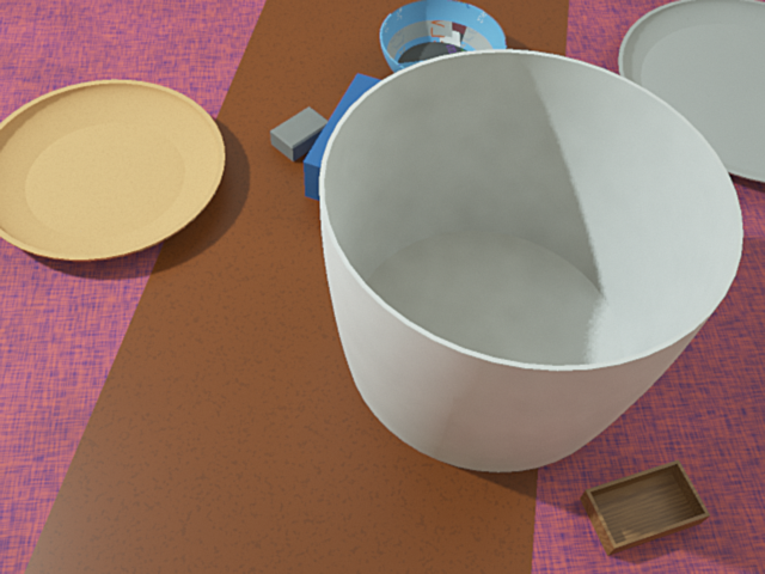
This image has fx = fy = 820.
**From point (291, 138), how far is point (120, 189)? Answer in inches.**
5

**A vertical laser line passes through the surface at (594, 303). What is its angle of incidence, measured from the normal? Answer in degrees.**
0

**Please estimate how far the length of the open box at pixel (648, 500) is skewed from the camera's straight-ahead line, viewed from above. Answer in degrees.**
68

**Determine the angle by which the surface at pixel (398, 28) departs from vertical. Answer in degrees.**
24

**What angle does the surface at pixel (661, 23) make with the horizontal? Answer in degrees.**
30

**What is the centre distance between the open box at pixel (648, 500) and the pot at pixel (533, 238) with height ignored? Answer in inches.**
6

